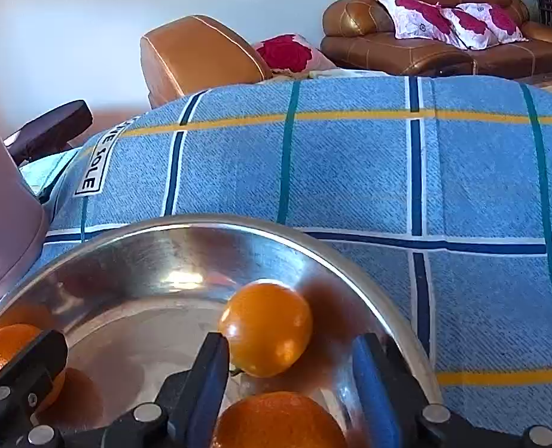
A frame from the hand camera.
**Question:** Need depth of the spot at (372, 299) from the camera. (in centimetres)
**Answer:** Approximately 12.9 cm

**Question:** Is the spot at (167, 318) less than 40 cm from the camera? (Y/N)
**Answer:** Y

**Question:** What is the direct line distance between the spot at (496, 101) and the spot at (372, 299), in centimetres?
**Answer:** Approximately 16.1 cm

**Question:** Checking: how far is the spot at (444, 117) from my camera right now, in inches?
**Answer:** Approximately 7.8 in

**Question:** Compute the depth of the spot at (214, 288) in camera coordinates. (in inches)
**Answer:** Approximately 7.4 in

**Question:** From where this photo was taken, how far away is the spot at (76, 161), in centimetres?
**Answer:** Approximately 30.4 cm

